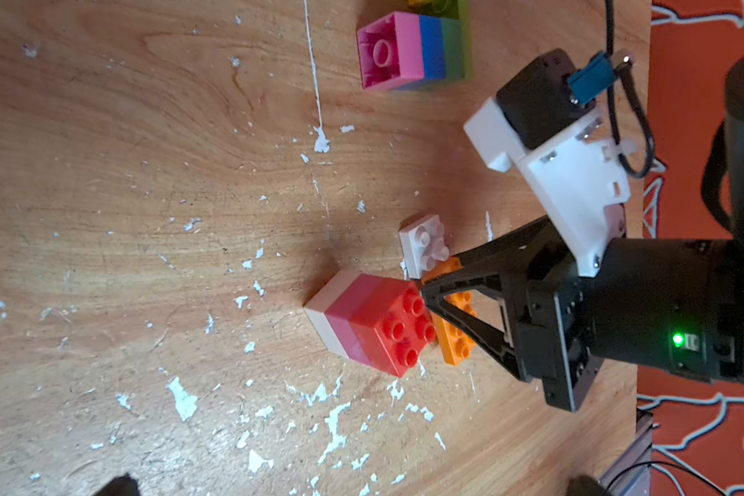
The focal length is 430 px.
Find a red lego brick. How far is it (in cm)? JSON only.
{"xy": [391, 324], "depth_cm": 19.2}
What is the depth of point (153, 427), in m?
0.19
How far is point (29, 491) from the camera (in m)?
0.16
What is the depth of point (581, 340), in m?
0.21
